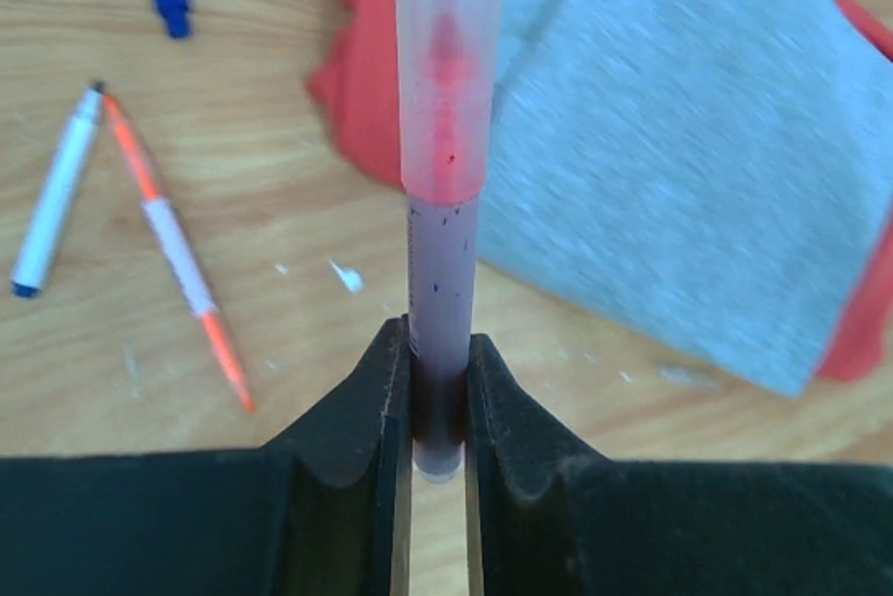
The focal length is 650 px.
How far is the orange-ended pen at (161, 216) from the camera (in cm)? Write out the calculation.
Physical span ~ 13.7 cm
Endpoints: (108, 95), (247, 410)
Span in pixels = sqrt((247 - 108)**2 + (410 - 95)**2) = 344 px
Distance from the camera = focal length * physical span / span in pixels = 650 * 13.7 / 344 = 25.9 cm
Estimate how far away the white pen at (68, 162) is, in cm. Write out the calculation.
Physical span ~ 8.6 cm
Endpoints: (23, 296), (95, 84)
Span in pixels = sqrt((95 - 23)**2 + (296 - 84)**2) = 224 px
Distance from the camera = focal length * physical span / span in pixels = 650 * 8.6 / 224 = 25.0 cm
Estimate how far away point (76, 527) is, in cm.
3.2
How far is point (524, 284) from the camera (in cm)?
29.7
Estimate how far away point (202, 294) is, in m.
0.255
